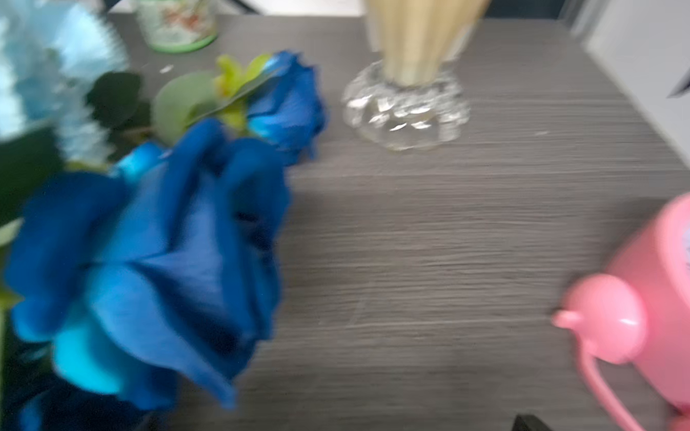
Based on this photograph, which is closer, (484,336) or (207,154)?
(207,154)

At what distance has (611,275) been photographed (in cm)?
16.0

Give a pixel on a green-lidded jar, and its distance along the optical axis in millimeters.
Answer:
(168, 4), 295 millimeters

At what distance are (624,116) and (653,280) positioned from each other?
0.195 metres

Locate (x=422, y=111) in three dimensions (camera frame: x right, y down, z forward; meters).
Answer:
(0.052, -0.065, 0.237)

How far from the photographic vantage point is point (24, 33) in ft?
0.397

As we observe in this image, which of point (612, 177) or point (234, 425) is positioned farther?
point (612, 177)

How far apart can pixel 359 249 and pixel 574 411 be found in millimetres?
118

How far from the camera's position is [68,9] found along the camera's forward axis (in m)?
0.173

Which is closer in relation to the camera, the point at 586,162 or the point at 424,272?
the point at 424,272

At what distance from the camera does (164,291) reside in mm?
82

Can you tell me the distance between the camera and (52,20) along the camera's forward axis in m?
0.171

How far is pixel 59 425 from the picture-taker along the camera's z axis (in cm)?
9.5

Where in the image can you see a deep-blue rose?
(175, 254)

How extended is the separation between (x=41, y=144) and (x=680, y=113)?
437mm

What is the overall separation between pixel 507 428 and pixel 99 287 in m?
0.149

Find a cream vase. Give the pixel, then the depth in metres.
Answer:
(422, 4), 0.183 metres

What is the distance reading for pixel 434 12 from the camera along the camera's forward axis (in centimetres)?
18.6

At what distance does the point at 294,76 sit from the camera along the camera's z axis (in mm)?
195

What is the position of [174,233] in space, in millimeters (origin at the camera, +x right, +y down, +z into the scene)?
(-39, 4, 80)
